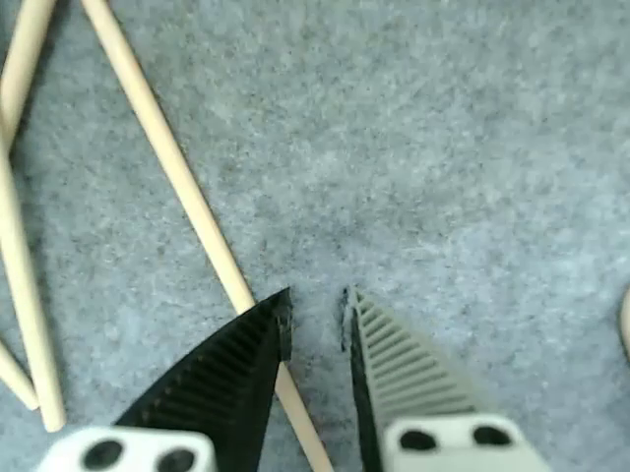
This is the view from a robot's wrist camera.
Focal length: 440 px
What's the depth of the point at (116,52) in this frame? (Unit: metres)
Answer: 0.102
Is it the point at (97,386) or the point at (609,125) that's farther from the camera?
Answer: point at (97,386)
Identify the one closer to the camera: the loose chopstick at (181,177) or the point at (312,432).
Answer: loose chopstick at (181,177)
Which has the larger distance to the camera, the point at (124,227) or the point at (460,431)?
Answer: point at (124,227)
